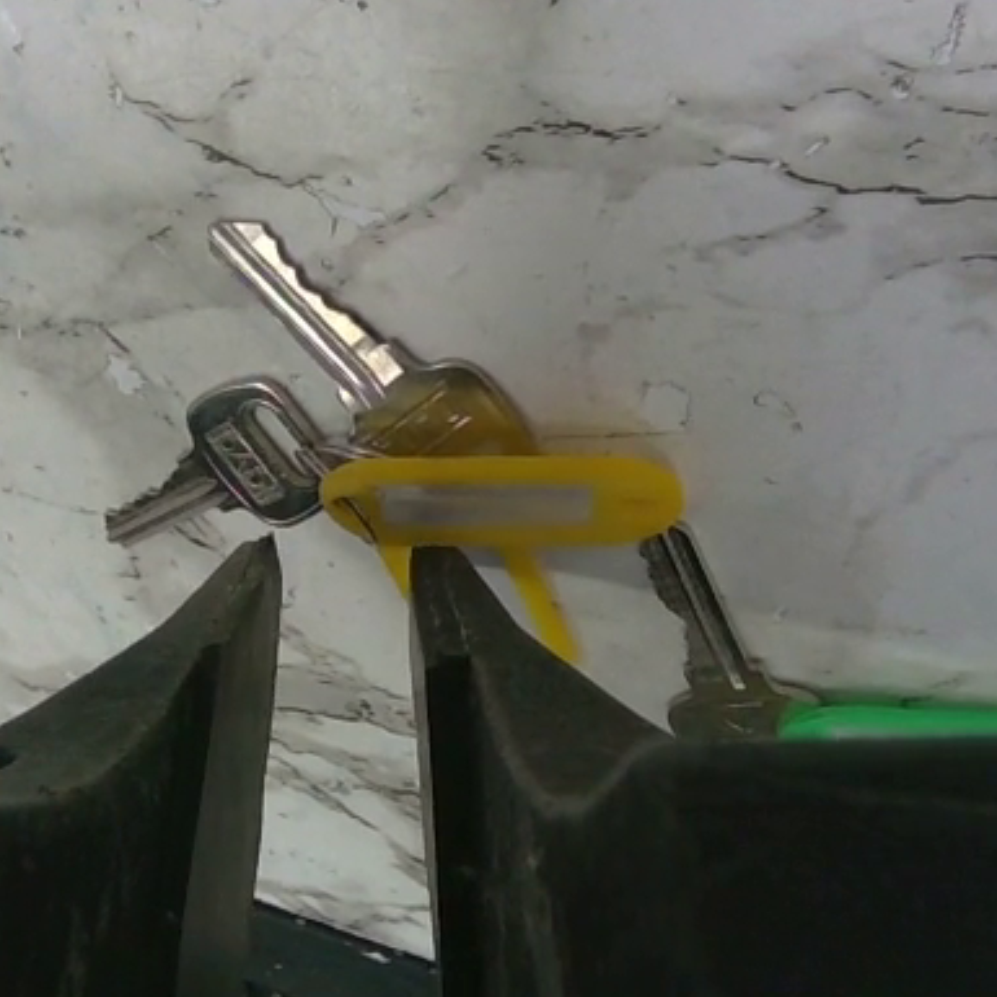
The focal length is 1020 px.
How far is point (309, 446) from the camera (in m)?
0.155
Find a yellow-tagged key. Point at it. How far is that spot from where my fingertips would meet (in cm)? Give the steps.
Where the fingertips would meet: pixel (343, 562), depth ≈ 14.9 cm
Yellow-tagged key: pixel (526, 498), depth ≈ 13.9 cm
Forward = object depth - fingertip depth = 13.9 - 14.9 = -1.0 cm
Right of the fingertips ≈ 2.5 cm
Down from the fingertips ≈ -1.0 cm
Straight-line distance = sqrt(forward^2 + right^2 + down^2) = sqrt((-1.0)^2 + 2.5^2 + (-1.0)^2) = 2.9 cm
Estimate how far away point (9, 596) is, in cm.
20.9
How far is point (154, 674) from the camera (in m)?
0.094
